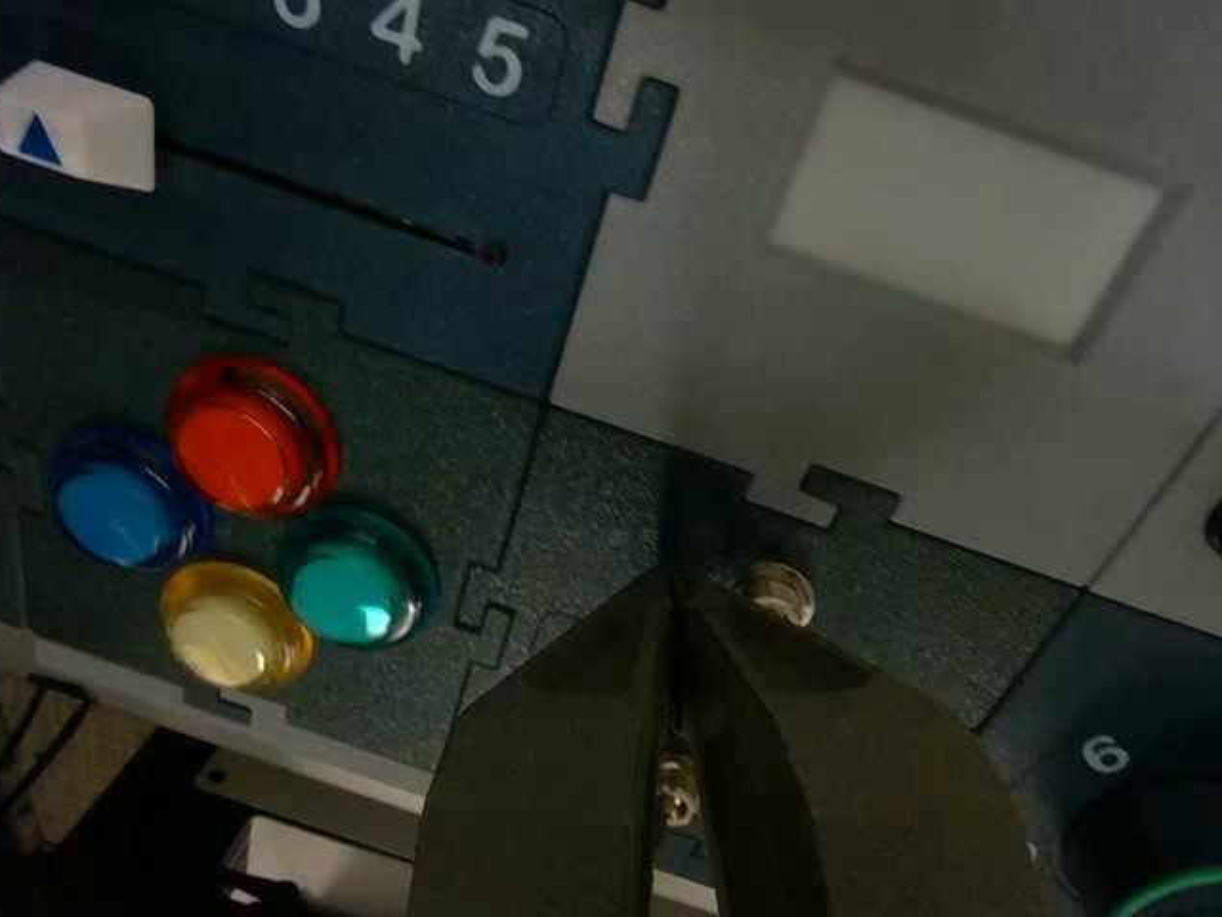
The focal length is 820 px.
Question: Would a 4.1 centimetres gap between the fingers be wide enough for the red button?
A: Yes
B: No
Answer: A

Question: If we moved the red button instead of the camera, which way sideways would it need to go to be horizontally centred in the photo?
A: right
B: left
Answer: A

Question: What should the robot do to move the red button located at [249, 419] to where the top switch located at [73, 125] is? Give the distances along the camera's left/right, up/down and forward/back.
A: 1.3 centimetres to the left, then 4.0 centimetres down, then 2.6 centimetres back
B: 1.3 centimetres to the left, then 4.0 centimetres up, then 2.6 centimetres back
Answer: B

